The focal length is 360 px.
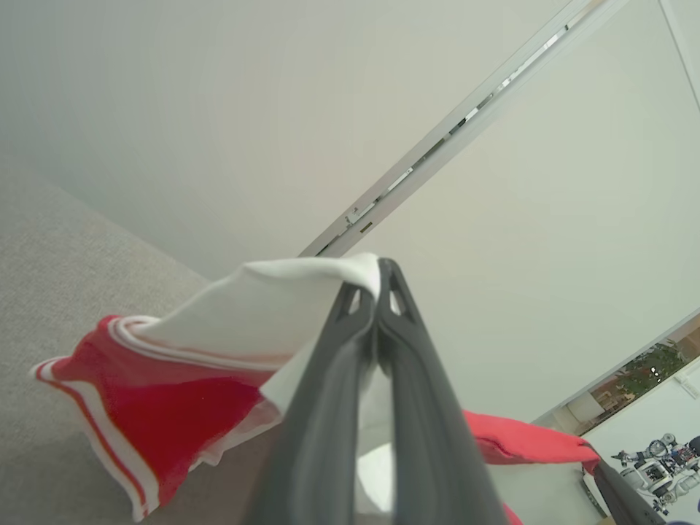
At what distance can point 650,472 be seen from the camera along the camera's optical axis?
2.534 meters

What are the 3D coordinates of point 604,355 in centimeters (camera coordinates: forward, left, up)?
(108.8, -81.0, -29.6)

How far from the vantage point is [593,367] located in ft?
3.643

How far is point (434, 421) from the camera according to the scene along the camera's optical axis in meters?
0.061

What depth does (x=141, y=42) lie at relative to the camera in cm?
57.7

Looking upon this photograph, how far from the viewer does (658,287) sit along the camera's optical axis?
967 millimetres

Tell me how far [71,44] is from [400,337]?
770 mm

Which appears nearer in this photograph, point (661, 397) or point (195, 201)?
point (195, 201)

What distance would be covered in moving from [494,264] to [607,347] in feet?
1.772

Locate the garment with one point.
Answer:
[203, 358]

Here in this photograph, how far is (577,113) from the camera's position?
0.717 meters

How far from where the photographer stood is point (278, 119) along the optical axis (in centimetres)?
66.9

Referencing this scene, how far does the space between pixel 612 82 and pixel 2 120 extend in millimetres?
1165

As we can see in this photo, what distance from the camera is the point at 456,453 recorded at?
0.184 feet

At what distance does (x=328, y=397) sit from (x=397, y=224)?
0.769 meters

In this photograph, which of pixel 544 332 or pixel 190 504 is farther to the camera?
pixel 544 332

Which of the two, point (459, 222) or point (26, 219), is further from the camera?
point (459, 222)

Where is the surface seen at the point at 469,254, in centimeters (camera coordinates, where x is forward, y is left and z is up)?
(87.3, -30.1, 1.9)
